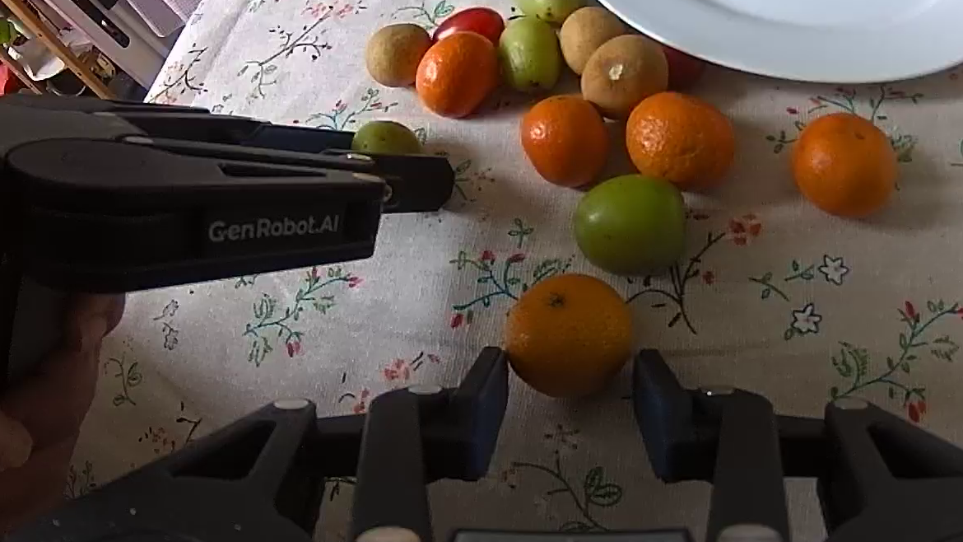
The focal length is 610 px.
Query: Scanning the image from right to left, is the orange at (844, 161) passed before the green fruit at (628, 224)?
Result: Yes.
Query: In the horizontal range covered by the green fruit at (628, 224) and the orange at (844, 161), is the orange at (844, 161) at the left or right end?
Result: Right.
